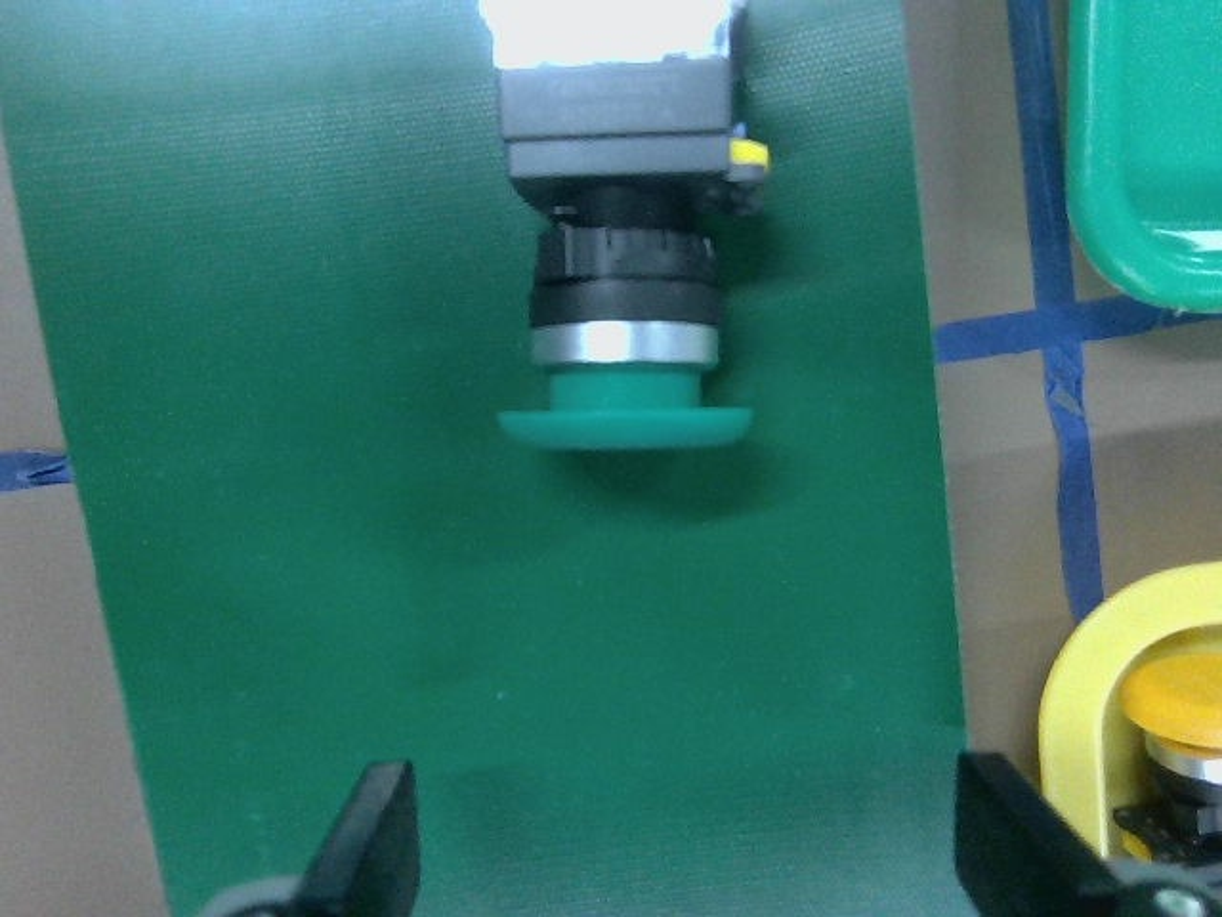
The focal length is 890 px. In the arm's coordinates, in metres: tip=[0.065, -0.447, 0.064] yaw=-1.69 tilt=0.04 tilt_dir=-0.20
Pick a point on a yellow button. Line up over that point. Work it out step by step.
Yellow button: at (1173, 696)
Where the gripper would land: (680, 778)
Offset right in the picture ≈ 0.118 m
Offset up in the picture ≈ -0.005 m (measured parallel to the ground, though from here the point appears above the landing spot)
Picture right, in the arm's axes = (cos(yaw), sin(yaw)) = (cos(-1.69), sin(-1.69)) = (-0.119, -0.993)
Picture up, in the arm's axes = (-sin(yaw), cos(yaw)) = (0.993, -0.119)
Move = offset right × picture right + offset up × picture up = 0.118 × (-0.119, -0.993) + (-0.005) × (0.993, -0.119) = (-0.019, -0.117) m
Goal = tip + move = (0.065, -0.447) + (-0.019, -0.117) = (0.046, -0.564) m
Length of the move = √((-0.019)² + (-0.117)²) = 0.119 m
Lined up before moving (within 0.02 m)? 0.119 ≥ 0.02, so no
